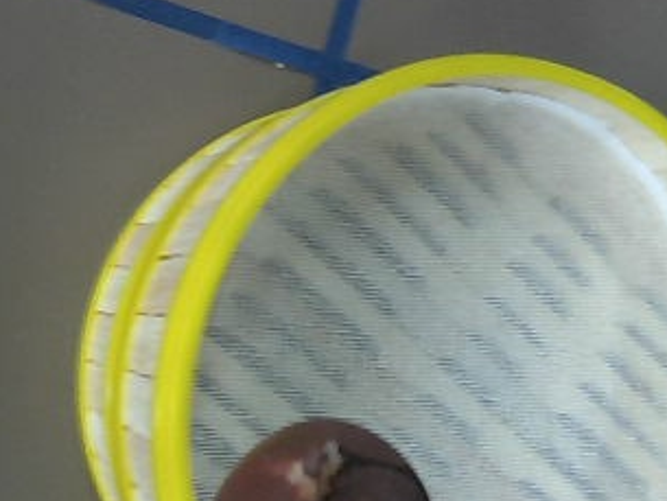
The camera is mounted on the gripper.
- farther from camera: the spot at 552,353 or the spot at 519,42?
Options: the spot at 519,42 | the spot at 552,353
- the spot at 519,42
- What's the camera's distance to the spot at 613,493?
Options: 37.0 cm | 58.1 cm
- 37.0 cm
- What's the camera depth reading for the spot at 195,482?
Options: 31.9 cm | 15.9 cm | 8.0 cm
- 31.9 cm
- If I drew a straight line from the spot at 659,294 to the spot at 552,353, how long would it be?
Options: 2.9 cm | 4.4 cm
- 4.4 cm
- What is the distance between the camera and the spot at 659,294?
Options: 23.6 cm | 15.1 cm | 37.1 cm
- 37.1 cm
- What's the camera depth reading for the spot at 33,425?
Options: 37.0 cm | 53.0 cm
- 37.0 cm
